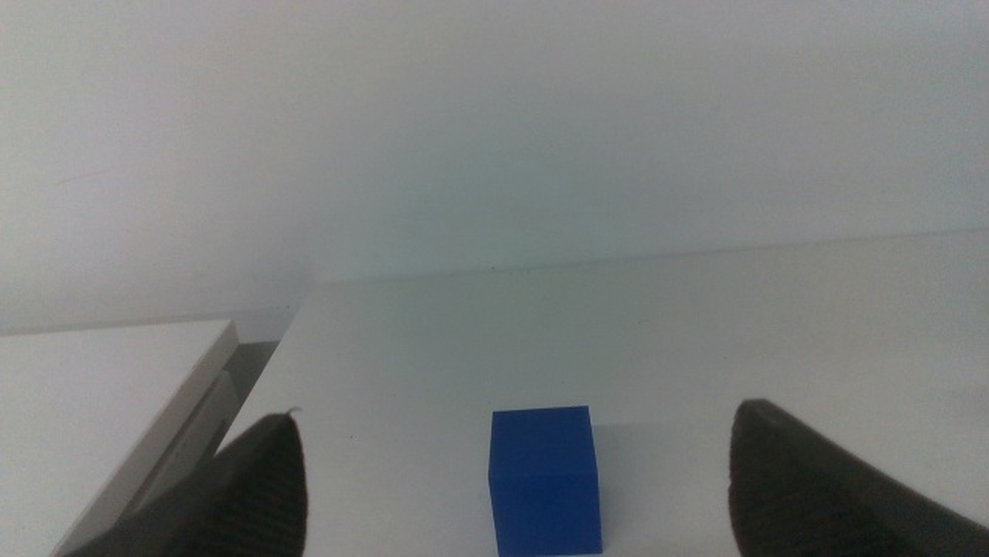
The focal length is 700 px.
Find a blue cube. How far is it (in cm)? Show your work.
Pixel: (543, 475)
Opposite edges: (489, 486), (597, 479)
Span in pixels = sqrt((597 - 489)^2 + (486 - 479)^2) = 108 px
Real span ≈ 4.8 cm
Distance = focal length * real span / span in pixels = 700 * 4.8 / 108 = 31.1 cm
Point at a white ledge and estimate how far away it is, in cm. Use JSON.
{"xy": [139, 404], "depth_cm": 49.1}
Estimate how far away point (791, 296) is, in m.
0.541
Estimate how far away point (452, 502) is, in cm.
37.7
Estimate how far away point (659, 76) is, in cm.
55.6
